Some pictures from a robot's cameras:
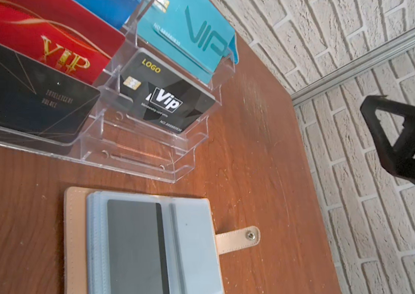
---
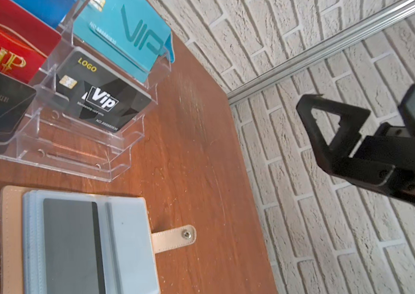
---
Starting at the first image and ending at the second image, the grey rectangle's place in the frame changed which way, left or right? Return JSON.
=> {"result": "left"}
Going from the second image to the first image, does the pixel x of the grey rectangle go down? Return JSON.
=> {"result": "no"}
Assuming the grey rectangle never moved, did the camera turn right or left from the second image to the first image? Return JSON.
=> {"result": "left"}
